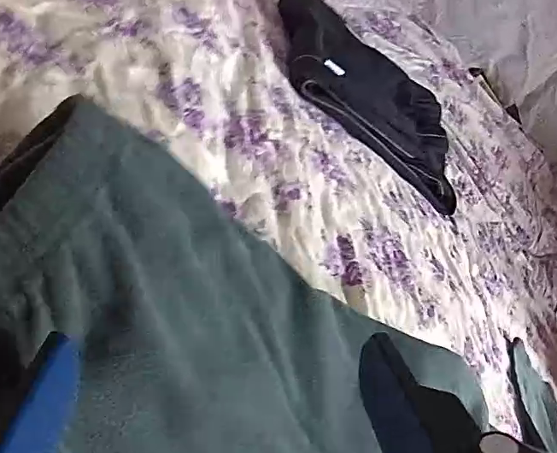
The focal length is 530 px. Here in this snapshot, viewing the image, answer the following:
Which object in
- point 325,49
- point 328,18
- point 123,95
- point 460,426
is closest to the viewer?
point 460,426

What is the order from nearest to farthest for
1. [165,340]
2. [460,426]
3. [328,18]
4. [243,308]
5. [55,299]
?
[460,426], [55,299], [165,340], [243,308], [328,18]

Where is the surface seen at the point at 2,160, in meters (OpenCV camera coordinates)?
(-0.100, -0.024, 0.171)

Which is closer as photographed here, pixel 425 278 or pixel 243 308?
pixel 243 308

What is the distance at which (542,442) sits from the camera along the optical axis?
461 mm

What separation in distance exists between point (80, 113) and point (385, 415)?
122 millimetres

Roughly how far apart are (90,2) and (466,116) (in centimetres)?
71.9

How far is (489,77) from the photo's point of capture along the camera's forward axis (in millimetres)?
907

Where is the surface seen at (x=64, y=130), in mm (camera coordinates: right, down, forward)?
(-64, -29, 146)

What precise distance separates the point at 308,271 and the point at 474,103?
2.287 feet

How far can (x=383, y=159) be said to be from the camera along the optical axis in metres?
0.565

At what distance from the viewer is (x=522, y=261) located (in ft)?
2.769

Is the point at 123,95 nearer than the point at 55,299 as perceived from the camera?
No

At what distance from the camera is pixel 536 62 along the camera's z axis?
2.861 ft

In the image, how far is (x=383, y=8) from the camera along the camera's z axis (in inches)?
31.43

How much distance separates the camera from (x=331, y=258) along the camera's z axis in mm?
346

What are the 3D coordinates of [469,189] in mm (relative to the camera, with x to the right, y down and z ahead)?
(299, -56, 780)

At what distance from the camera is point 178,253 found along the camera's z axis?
168 mm

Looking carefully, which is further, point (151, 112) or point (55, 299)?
point (151, 112)

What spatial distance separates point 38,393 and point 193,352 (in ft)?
0.250

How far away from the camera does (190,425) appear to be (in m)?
0.151

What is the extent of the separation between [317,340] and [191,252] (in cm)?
7.5
